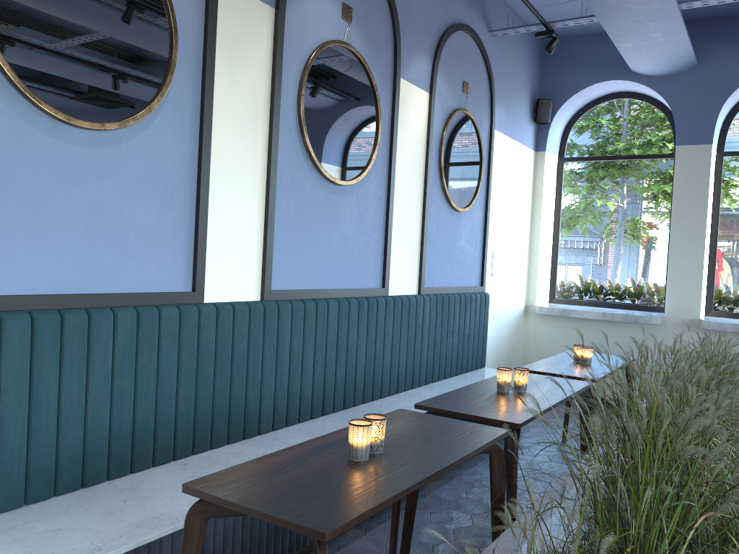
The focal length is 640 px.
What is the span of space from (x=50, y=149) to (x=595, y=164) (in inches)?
242

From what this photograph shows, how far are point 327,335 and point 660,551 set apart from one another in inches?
101

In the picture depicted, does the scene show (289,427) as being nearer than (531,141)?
Yes

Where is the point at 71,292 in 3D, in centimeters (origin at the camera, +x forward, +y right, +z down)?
(247, -115, 6)

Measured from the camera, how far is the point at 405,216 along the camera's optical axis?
4656mm

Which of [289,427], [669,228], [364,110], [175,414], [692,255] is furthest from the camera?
[669,228]

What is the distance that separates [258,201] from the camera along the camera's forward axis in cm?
333

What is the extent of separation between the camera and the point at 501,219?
6.28 m

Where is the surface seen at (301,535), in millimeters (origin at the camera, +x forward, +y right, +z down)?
(2867, -305, 1159)

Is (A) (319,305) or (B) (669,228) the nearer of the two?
(A) (319,305)

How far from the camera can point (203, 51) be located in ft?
9.67

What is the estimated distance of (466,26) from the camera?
17.3 feet

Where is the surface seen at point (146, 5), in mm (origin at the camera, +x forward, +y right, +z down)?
(2660, -928, -1129)

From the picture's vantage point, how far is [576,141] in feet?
24.0

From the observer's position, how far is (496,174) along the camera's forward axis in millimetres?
6102

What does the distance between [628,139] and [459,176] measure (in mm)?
2731

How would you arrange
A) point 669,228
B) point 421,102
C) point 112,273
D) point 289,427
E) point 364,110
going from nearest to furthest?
point 112,273 → point 289,427 → point 364,110 → point 421,102 → point 669,228

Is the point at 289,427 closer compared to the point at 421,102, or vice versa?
the point at 289,427

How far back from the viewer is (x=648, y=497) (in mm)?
1447

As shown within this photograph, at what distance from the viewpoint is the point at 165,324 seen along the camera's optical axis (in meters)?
2.77

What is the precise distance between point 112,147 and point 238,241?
0.82m

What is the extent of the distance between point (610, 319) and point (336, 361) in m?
3.56

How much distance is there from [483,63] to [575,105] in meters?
1.90
